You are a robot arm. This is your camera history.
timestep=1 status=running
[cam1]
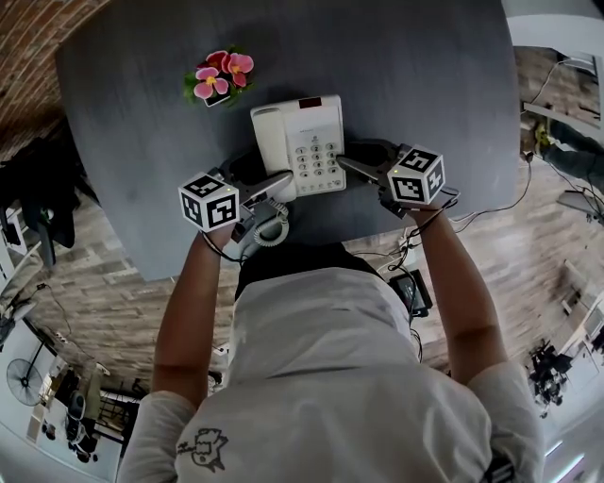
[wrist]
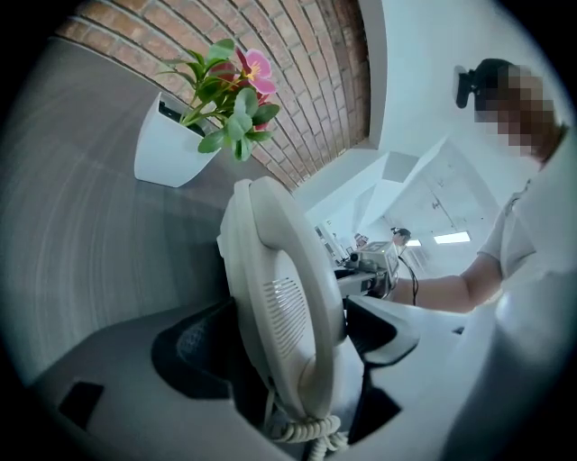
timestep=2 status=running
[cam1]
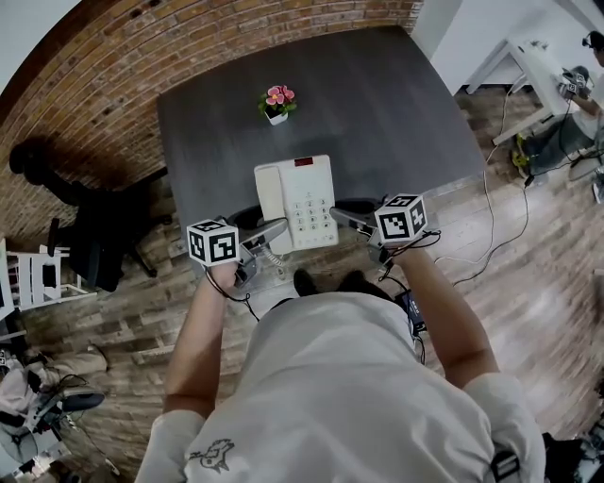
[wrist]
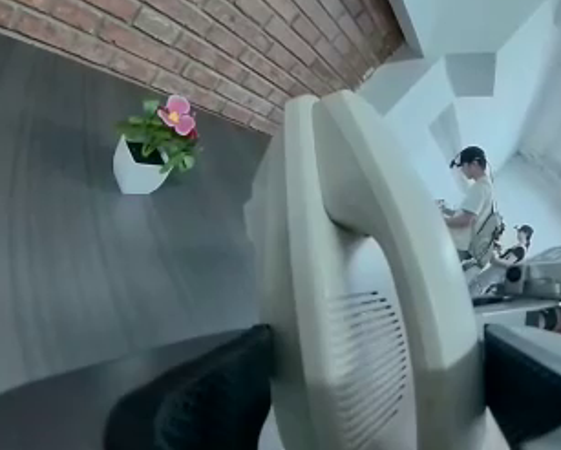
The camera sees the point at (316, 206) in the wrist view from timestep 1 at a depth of 91.3 cm.
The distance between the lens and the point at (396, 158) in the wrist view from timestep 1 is 74.1 cm.
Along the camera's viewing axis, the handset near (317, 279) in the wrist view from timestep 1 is 8.5 cm out.
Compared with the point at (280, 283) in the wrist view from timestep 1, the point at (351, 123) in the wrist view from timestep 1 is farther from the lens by 51.9 cm.
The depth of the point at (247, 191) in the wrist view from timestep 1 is 10.8 cm.
